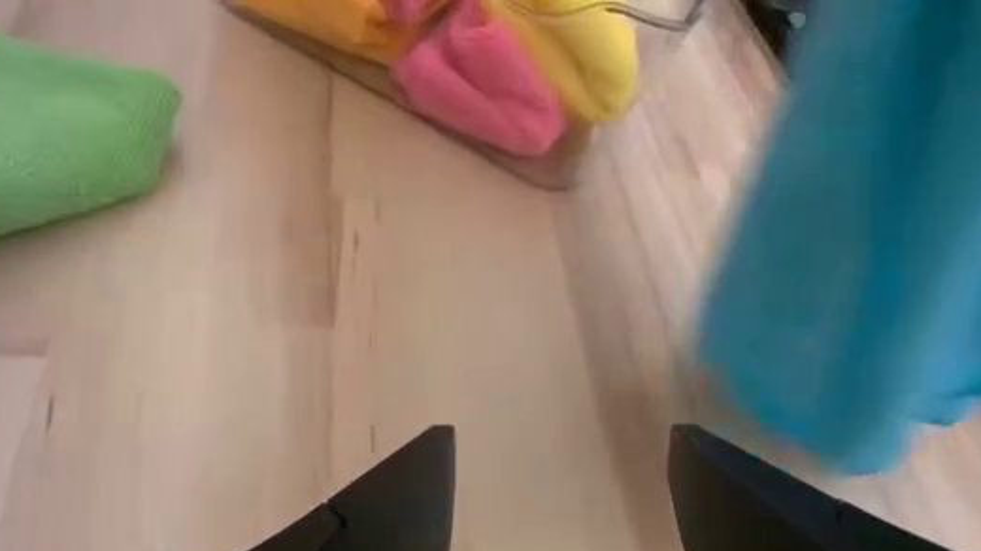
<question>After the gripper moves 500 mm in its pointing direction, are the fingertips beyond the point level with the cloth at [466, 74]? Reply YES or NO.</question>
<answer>YES</answer>
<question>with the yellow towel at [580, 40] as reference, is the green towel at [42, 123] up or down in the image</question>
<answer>down</answer>
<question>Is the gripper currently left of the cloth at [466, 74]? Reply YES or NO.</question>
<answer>NO</answer>
